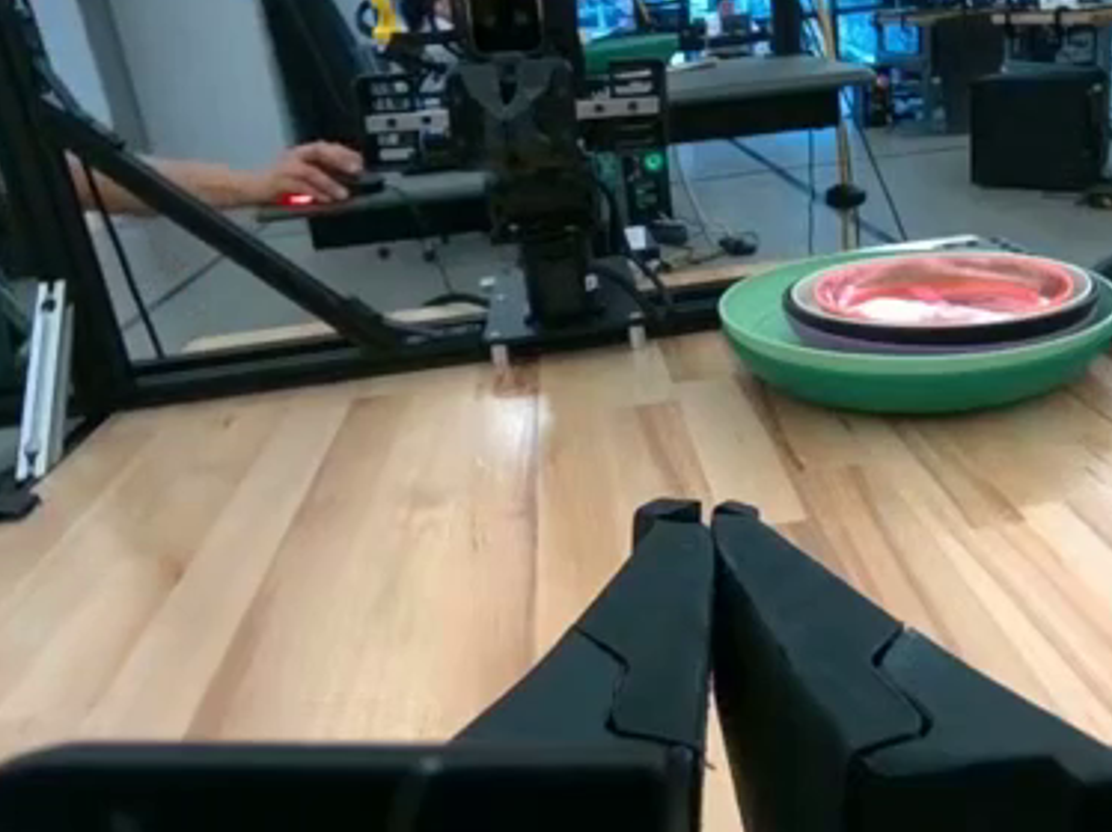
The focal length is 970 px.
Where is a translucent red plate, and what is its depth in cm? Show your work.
Location: (935, 298)
Opposite edges: (786, 298), (1092, 298)
Apparent size = 1092 − 786 = 306 px
Actual size ≈ 17.8 cm
Depth = focal length × actual size ÷ apparent size = 970 × 17.8 ÷ 306 = 56.4 cm
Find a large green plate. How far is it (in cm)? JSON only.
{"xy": [842, 381], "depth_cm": 54.2}
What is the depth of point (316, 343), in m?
0.776
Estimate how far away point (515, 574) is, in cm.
45.7
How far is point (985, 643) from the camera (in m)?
0.372
